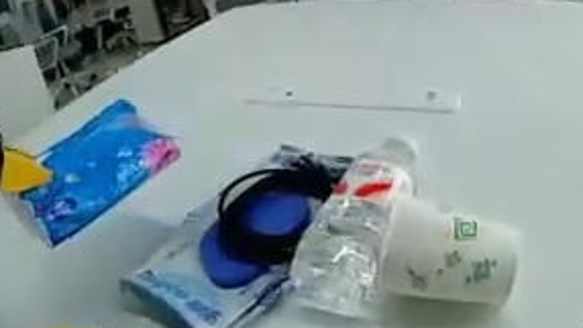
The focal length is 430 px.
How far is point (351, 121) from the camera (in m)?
0.526
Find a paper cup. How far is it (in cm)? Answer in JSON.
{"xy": [445, 255], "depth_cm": 25.1}
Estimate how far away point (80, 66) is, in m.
4.106
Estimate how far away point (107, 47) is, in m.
4.296
